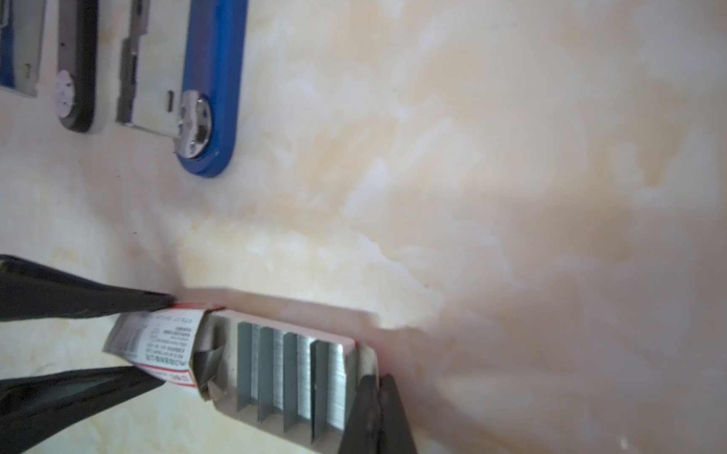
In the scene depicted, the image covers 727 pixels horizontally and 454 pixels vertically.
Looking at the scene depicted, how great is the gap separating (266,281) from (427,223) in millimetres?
77

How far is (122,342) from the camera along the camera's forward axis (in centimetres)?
14.6

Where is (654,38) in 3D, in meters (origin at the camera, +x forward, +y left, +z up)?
(0.065, -0.069, 0.042)

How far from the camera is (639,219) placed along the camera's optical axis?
0.219 ft

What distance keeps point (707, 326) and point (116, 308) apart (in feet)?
0.679

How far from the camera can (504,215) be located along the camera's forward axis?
0.081 m

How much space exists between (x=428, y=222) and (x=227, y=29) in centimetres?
11.7

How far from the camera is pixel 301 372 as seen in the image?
0.364 feet

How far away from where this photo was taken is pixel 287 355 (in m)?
0.110

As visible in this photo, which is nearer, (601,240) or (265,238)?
(601,240)

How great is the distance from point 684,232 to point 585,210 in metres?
0.020

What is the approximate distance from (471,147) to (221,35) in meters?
0.118

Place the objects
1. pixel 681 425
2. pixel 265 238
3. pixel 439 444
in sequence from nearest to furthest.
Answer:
pixel 681 425
pixel 439 444
pixel 265 238

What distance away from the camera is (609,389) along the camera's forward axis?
7.0 cm

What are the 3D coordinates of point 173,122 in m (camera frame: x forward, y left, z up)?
(0.121, 0.078, 0.041)

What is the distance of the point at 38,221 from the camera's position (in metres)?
0.250

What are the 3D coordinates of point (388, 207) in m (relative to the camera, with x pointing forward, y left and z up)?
(0.098, -0.009, 0.006)

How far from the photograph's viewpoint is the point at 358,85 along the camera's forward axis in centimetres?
10.3

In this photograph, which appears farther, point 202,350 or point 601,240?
point 202,350

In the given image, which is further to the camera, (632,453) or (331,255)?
(331,255)

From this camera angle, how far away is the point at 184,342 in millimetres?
127

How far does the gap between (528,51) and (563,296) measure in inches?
2.53

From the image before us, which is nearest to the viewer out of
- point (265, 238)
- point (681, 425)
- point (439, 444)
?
point (681, 425)
